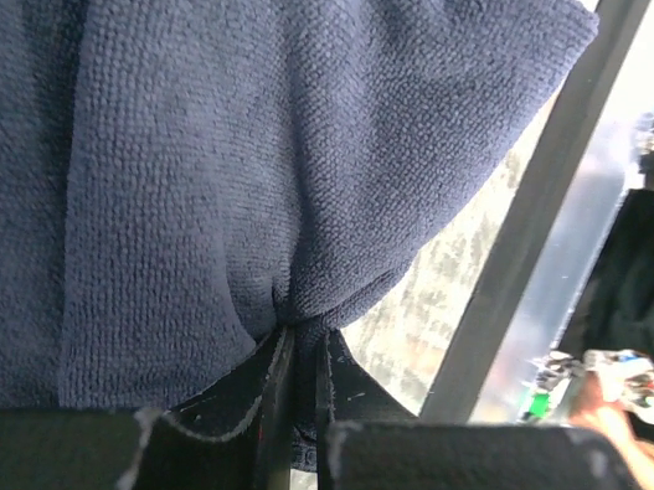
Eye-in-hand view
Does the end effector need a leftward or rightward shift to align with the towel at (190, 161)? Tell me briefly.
The towel at (190, 161) lies to the gripper's left.

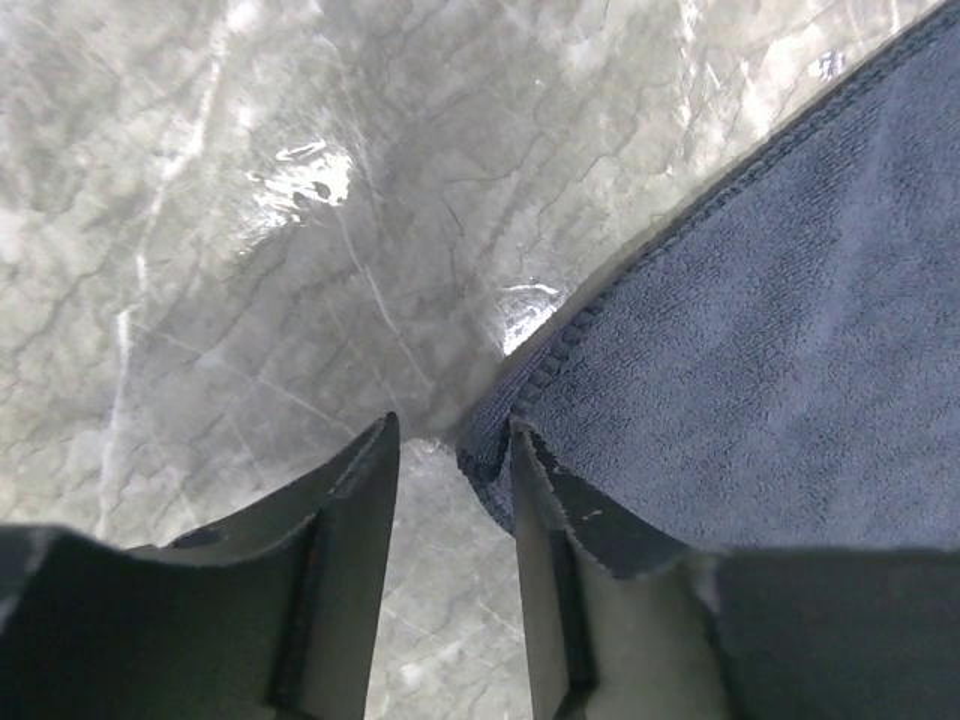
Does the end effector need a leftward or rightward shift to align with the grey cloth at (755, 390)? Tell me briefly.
The grey cloth at (755, 390) lies to the gripper's right.

